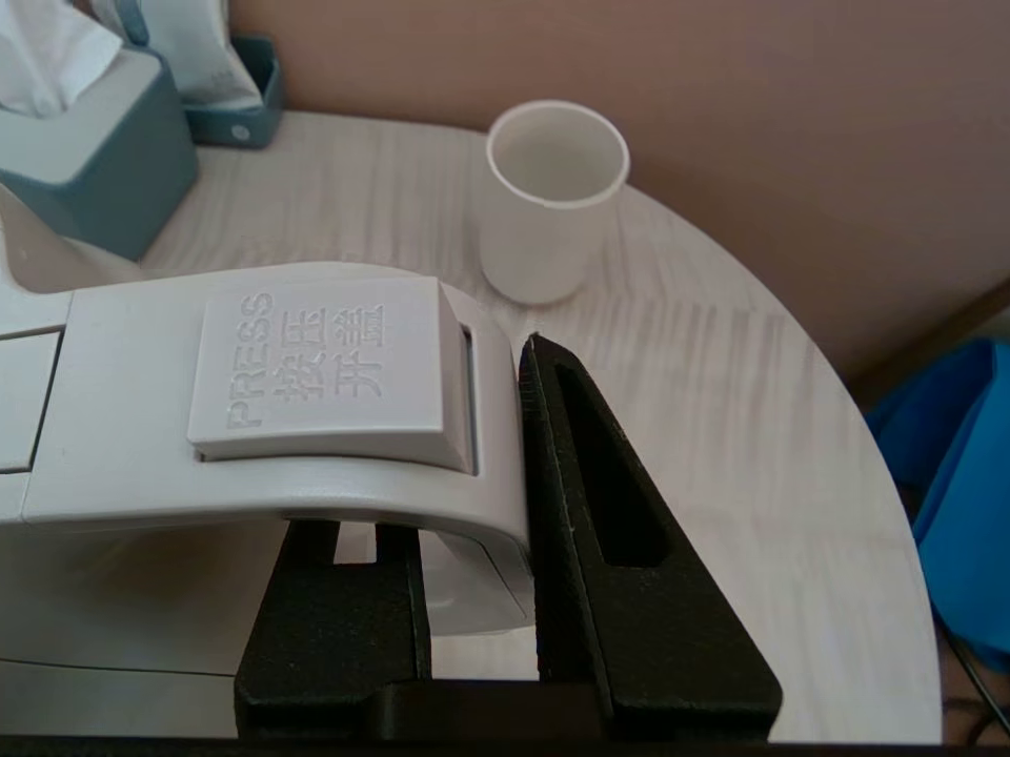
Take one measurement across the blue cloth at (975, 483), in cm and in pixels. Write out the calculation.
Real span ≈ 25.2 cm
Edge pixels: (975, 342), (975, 645)
Apparent span = 645 - 342 = 303 px
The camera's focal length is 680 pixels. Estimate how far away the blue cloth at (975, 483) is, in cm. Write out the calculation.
Depth = focal length × real span / apparent span = 680 × 25.2 / 303 = 56.6 cm
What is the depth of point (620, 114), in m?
0.491
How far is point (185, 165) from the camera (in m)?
0.461
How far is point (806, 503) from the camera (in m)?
0.364
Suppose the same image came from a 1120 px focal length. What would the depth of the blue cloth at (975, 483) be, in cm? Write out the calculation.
Depth = focal length × real span / apparent span = 1120 × 25.2 / 303 = 93.1 cm
